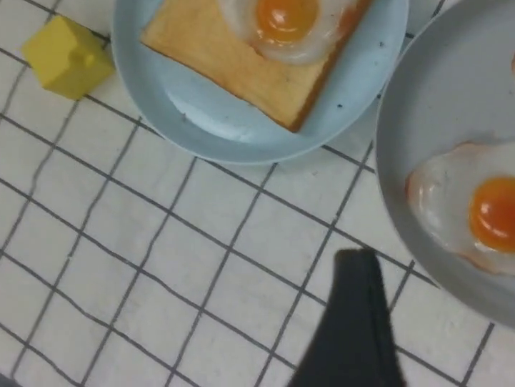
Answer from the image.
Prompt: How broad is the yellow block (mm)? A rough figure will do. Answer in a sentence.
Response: I'd estimate 51 mm.

